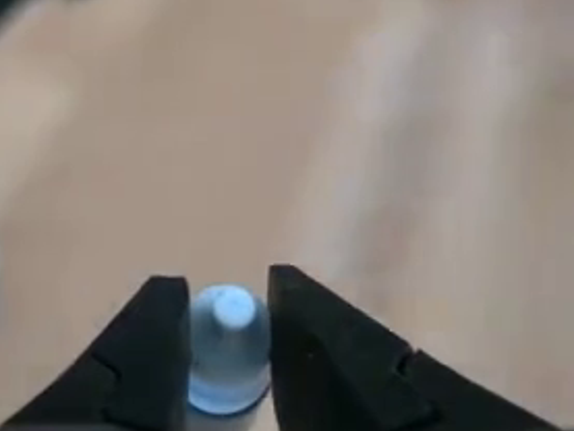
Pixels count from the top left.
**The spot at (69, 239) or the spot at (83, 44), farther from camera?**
spot at (83, 44)

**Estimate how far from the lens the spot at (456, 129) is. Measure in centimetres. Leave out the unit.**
31.0

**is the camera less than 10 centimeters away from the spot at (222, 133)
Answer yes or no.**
no

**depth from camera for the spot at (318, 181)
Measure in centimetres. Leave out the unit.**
26.7

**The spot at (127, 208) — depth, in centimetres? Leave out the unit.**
22.8

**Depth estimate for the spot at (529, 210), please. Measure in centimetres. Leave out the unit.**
30.0

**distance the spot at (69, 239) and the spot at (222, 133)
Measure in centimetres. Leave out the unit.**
7.8

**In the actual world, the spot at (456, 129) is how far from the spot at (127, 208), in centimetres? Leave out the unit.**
15.6

